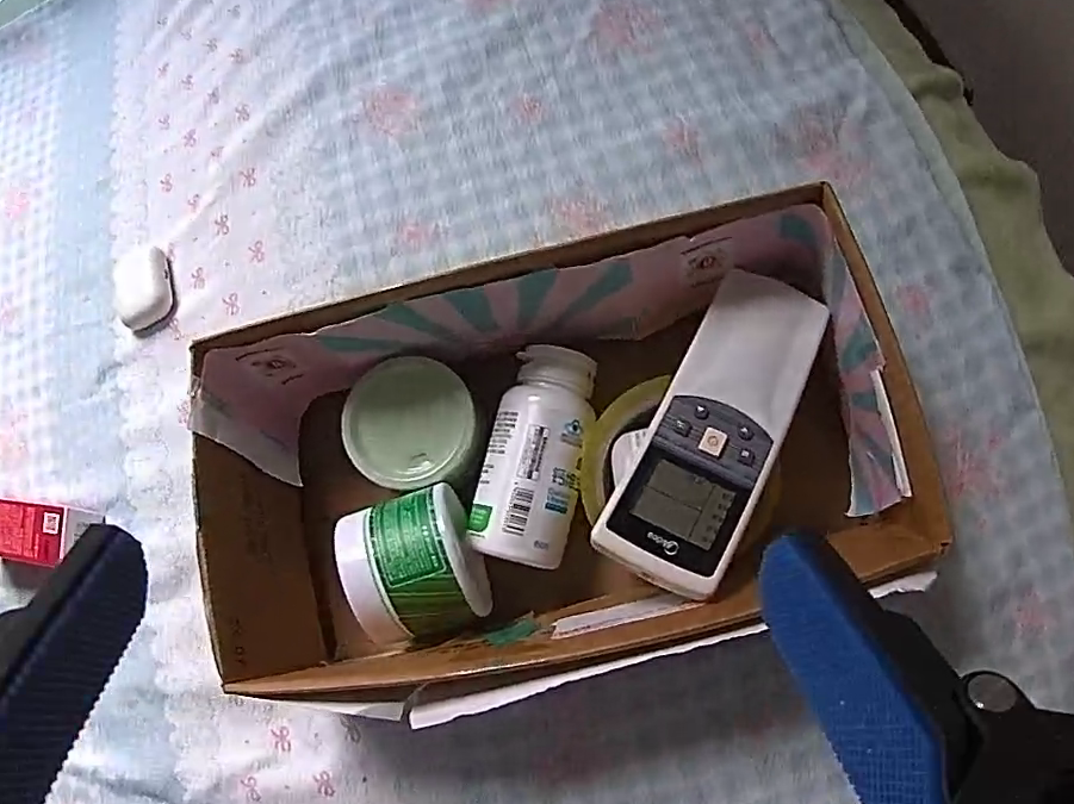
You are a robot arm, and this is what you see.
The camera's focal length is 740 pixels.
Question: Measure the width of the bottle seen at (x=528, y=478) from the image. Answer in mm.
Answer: Roughly 45 mm

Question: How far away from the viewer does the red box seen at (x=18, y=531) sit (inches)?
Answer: Roughly 16.5 in

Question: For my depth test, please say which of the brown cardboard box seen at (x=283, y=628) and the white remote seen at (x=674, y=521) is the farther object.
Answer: The brown cardboard box

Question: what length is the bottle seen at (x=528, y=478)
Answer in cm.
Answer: Roughly 10.7 cm

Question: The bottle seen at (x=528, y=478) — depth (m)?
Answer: Roughly 0.338 m

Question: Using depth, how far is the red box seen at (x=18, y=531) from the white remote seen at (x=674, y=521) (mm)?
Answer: Roughly 409 mm

